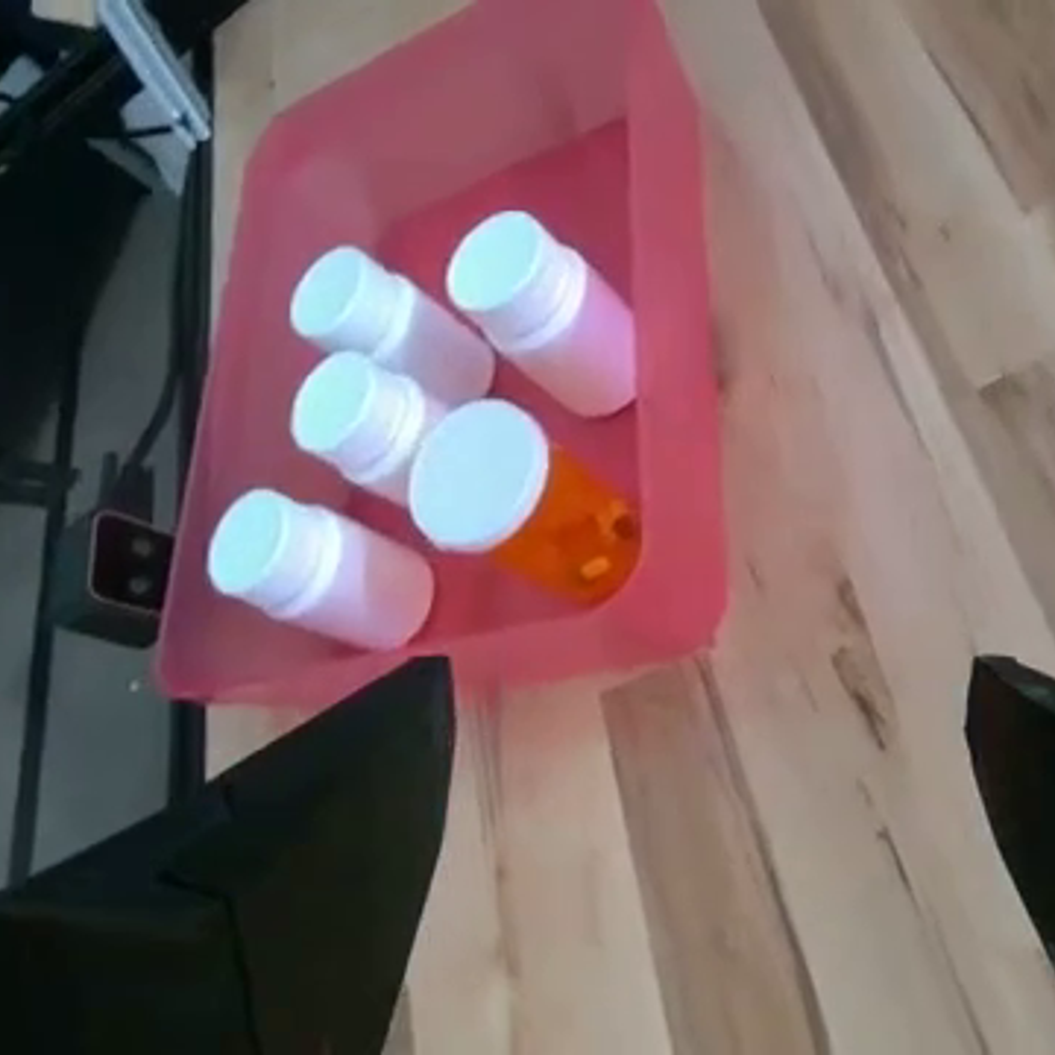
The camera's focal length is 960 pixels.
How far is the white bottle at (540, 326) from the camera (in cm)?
30.4
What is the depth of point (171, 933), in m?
0.05
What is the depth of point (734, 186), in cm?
35.2
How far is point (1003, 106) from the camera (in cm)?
30.6
